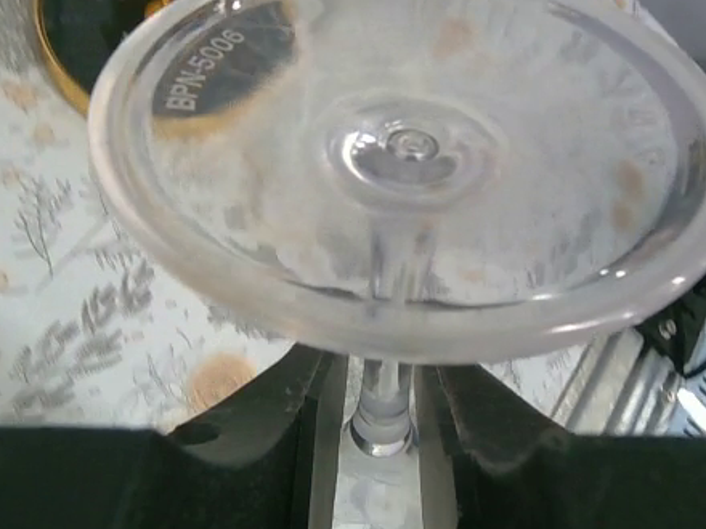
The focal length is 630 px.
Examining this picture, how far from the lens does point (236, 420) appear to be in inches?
3.18

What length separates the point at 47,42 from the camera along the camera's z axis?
13.92 inches

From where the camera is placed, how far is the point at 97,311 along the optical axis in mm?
340

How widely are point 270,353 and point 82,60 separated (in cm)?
19.9

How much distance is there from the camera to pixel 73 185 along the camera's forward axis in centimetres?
35.5

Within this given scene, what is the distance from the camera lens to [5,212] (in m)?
0.337

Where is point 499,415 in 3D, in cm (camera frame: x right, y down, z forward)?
(1.9, 2.0, 8.1)

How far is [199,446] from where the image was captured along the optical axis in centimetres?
6.8

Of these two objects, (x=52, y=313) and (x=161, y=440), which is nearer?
(x=161, y=440)

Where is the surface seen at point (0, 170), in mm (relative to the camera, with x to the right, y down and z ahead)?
(-189, -51, 342)

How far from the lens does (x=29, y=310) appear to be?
12.89 inches

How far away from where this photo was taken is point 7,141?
0.348 metres

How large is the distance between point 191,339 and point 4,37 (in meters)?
0.207

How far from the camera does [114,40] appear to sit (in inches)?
14.50

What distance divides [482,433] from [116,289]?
1.011 feet

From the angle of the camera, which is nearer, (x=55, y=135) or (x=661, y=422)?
(x=55, y=135)

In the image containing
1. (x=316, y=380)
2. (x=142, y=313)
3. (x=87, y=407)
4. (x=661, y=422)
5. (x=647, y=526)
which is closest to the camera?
(x=647, y=526)

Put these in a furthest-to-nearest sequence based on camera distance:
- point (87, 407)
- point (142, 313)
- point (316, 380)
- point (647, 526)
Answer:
1. point (142, 313)
2. point (87, 407)
3. point (316, 380)
4. point (647, 526)

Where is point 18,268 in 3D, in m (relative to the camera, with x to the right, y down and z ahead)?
(-0.173, 0.002, 0.331)

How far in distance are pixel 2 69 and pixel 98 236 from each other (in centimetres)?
11.2

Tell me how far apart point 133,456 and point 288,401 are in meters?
0.054

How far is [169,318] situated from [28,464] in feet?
1.081

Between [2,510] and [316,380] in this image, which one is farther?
[316,380]
